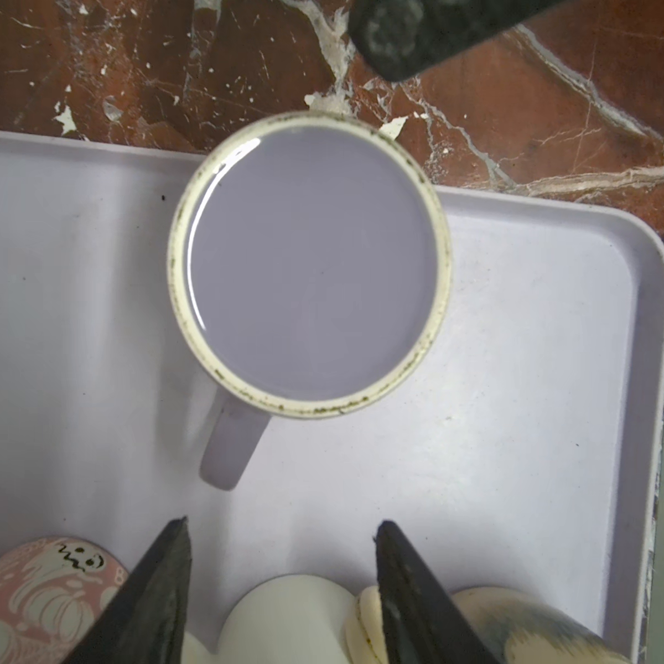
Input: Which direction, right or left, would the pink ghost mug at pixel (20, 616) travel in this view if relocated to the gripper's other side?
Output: right
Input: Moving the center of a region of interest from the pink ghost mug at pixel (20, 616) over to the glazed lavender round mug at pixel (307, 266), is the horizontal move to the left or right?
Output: right
